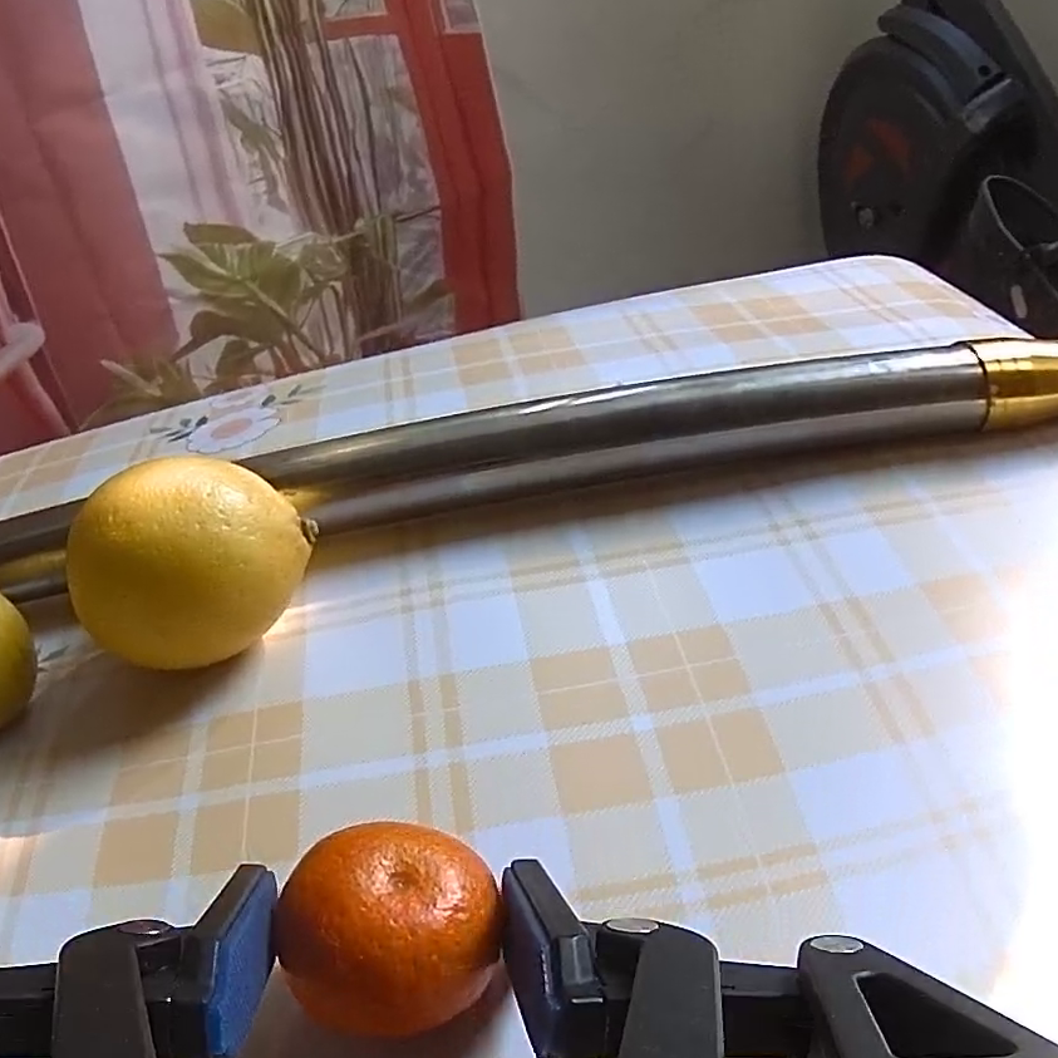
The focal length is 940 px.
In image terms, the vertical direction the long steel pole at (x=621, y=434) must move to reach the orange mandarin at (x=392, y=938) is down.
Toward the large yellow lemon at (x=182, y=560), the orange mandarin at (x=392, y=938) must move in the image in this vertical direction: up.
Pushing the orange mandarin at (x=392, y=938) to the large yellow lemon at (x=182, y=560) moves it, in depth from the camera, farther
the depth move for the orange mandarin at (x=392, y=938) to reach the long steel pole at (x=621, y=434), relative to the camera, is farther
